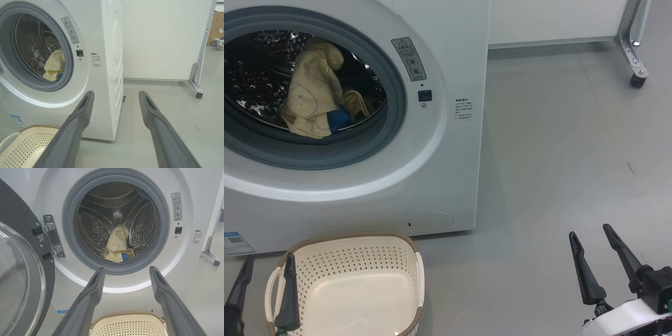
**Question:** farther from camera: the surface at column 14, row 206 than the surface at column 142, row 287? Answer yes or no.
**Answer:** no

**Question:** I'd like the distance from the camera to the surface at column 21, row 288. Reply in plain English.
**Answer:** Its depth is about 0.252m.

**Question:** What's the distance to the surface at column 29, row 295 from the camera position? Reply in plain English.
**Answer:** Somewhere near 0.260m.

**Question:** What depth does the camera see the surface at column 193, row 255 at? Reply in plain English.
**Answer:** That's 0.340m.

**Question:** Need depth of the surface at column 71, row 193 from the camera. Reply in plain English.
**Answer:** The surface at column 71, row 193 sits about 0.313m away.

